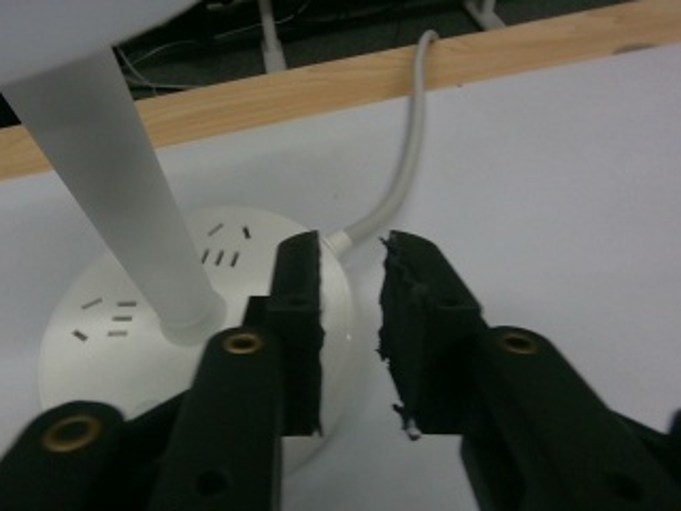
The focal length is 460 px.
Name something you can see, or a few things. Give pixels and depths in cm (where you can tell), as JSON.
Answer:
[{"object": "slanted white stem", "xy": [115, 190], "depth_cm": 10.6}, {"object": "cable", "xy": [409, 160]}]

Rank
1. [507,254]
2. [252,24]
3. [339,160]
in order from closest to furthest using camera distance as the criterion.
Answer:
[507,254], [339,160], [252,24]

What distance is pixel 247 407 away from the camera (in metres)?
0.06

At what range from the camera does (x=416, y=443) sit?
0.16 m

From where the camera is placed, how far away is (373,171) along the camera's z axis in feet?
0.83

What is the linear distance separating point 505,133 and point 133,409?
0.772 feet

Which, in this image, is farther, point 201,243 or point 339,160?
point 339,160

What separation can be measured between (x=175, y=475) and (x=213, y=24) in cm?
182.2

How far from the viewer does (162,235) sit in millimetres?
123

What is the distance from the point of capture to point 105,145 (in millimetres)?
98

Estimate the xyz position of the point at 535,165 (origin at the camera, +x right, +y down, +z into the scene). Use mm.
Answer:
(102, -48, 250)

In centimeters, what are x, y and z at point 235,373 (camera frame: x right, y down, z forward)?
(-1.5, 1.7, 6.6)

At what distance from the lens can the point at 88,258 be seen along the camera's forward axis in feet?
0.74

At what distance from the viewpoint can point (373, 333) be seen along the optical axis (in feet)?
0.63

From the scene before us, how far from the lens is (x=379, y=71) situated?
1.146 ft

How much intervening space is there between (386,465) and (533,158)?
0.18 metres

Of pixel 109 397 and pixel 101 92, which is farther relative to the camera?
pixel 109 397

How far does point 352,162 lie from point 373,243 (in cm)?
6.0
